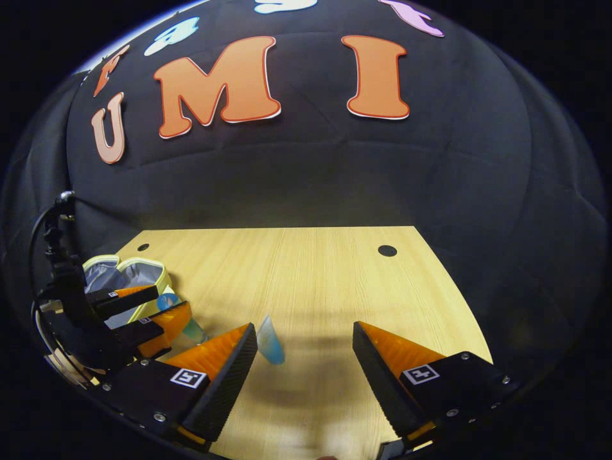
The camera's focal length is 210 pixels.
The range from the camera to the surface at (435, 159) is 466 millimeters.
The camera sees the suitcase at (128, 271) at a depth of 418 millimeters.
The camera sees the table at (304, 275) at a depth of 459 millimeters.
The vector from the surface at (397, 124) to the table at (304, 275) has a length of 477 millimeters.
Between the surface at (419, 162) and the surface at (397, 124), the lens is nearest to the surface at (397, 124).
